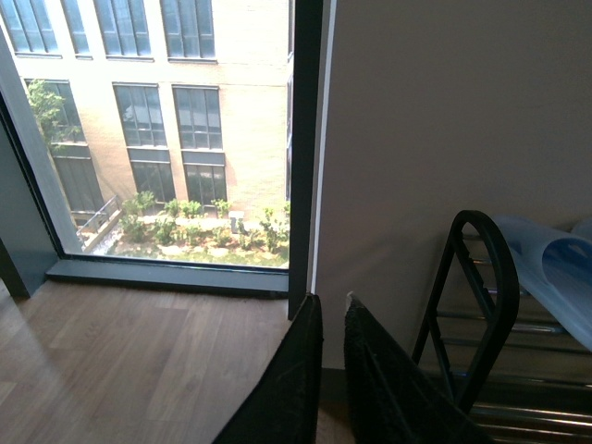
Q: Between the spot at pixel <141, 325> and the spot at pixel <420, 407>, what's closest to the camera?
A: spot at pixel <420, 407>
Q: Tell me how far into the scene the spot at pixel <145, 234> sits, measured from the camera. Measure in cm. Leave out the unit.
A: 115.4
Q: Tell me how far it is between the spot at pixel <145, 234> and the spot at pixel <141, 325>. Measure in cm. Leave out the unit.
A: 28.5
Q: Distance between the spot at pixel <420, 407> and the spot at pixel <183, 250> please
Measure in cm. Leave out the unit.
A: 116.9
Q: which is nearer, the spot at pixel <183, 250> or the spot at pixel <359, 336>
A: spot at pixel <359, 336>
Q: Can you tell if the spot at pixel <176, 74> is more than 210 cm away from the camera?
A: No.
